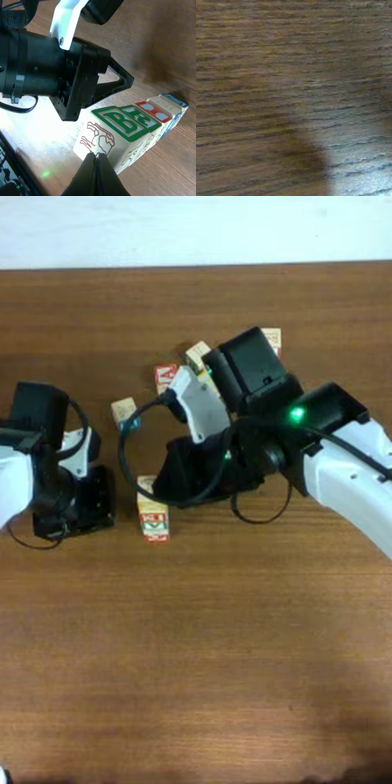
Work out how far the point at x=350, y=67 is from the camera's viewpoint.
about 9.3cm

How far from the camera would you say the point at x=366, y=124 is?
about 9.9cm

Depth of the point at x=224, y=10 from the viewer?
about 8.5cm

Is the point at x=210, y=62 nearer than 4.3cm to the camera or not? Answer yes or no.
no

